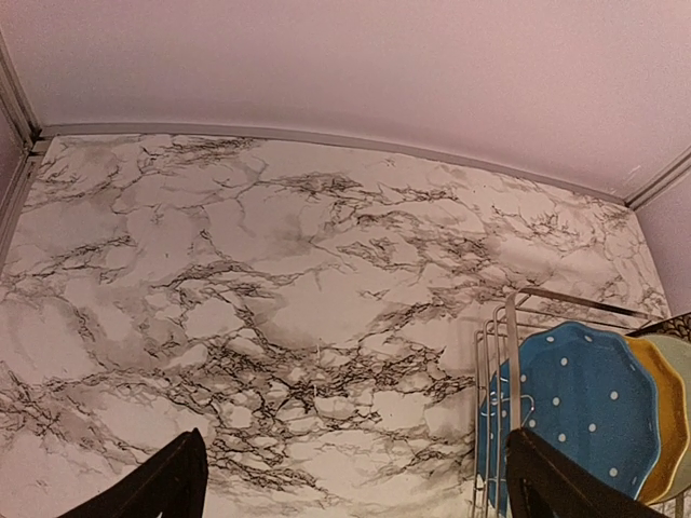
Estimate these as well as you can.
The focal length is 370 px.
the spot at x=628, y=435 observed depth ... 20.4 centimetres
sensor-to-spot at x=576, y=381 distance ... 27.1 centimetres
camera-to-spot at x=37, y=213 distance ... 32.0 centimetres
the spot at x=444, y=25 range from camera ... 34.7 centimetres
